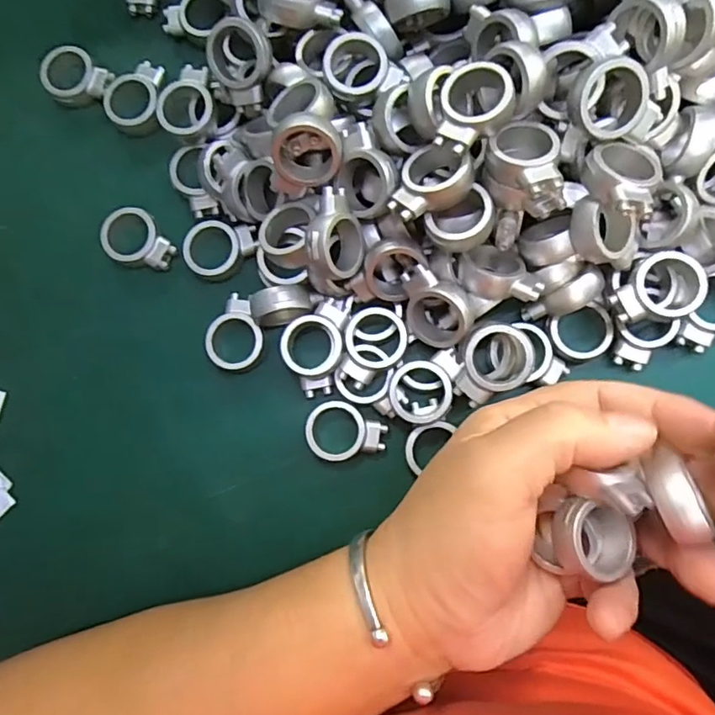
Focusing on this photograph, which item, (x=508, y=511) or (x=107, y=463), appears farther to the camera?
(x=107, y=463)

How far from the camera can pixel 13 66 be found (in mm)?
271

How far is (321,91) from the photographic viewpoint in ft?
0.682

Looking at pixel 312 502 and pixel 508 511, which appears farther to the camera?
pixel 312 502

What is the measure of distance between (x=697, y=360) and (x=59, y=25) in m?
0.336

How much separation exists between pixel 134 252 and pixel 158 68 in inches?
3.54

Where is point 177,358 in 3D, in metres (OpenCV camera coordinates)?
(-0.082, 0.001, 0.250)

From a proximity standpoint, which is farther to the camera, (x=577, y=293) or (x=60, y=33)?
(x=60, y=33)

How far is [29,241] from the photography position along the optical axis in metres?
0.259

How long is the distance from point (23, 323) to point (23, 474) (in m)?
0.071

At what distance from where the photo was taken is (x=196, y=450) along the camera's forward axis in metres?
0.246

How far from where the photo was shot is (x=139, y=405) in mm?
249

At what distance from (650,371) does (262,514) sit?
0.577ft

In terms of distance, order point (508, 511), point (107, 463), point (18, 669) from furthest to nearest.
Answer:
point (107, 463) → point (18, 669) → point (508, 511)

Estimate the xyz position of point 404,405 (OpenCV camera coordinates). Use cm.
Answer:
(2.0, 2.0, 23.4)

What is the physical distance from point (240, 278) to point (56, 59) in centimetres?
13.7

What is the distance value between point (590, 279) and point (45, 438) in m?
0.249

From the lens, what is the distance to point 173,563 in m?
0.242

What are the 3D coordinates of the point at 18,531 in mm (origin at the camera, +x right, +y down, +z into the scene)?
(-158, 81, 255)

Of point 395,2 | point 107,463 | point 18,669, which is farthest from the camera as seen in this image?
point 107,463

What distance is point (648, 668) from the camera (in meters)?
0.298

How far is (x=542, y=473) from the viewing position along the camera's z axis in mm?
158

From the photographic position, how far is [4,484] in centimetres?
25.0
